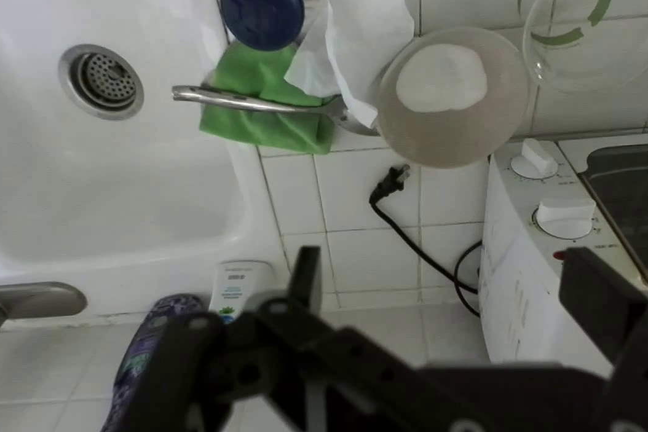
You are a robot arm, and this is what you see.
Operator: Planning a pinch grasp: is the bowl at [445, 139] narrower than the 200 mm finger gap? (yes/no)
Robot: Yes
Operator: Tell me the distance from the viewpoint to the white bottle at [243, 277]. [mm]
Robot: Approximately 551 mm.
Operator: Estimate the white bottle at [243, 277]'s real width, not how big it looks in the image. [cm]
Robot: I'd say 8.3 cm.
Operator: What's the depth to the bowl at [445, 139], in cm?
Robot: Looks like 42.2 cm.
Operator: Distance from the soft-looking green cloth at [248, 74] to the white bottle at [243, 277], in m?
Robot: The distance is about 0.252 m.
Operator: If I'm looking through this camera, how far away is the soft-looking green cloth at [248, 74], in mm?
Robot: Looks like 412 mm.
